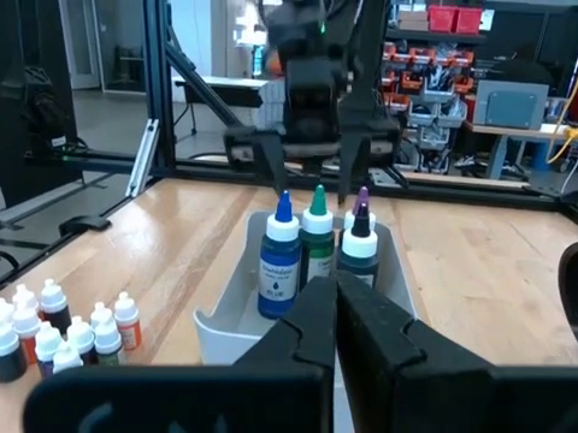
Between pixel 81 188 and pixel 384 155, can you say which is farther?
pixel 81 188

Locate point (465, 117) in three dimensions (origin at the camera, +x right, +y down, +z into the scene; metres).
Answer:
(0.961, -0.541, 2.097)

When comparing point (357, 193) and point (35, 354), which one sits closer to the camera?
point (35, 354)

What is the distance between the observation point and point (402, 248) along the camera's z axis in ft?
1.687

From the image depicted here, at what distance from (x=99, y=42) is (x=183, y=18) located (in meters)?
1.330

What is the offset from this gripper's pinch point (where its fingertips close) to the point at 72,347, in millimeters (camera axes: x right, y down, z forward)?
(-158, 69, 154)

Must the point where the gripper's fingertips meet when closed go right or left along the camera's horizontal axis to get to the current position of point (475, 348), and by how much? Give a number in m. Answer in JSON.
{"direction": "right", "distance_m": 0.152}

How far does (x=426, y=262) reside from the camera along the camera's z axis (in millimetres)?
482

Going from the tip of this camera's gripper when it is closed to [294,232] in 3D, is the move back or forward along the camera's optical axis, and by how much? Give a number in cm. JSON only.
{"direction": "forward", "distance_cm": 21.7}

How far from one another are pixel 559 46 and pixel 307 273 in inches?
168.98

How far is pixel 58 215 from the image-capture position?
2.611 meters

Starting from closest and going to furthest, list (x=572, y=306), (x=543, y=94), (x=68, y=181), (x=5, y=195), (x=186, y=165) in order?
(x=572, y=306) → (x=186, y=165) → (x=543, y=94) → (x=5, y=195) → (x=68, y=181)

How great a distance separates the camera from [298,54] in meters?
0.398

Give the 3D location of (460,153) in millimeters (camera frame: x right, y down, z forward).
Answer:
(1062, -391, 2385)

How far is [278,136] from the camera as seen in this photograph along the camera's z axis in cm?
40.2

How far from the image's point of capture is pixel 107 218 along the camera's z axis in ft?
1.828

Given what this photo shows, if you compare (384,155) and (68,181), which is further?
(68,181)

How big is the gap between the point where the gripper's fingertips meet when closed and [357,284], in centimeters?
1.5

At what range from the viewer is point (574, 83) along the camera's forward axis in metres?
3.414

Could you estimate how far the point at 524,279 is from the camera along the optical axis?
454mm

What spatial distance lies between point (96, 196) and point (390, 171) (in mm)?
2804

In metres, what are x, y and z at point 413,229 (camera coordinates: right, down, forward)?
(0.185, 0.019, 0.574)

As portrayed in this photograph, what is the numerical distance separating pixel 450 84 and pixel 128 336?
7.096 feet

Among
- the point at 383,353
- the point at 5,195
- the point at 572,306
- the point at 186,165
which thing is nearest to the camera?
the point at 383,353

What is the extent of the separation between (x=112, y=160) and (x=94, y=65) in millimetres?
4686

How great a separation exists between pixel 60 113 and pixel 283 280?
2.161 feet

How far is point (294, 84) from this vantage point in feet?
1.258
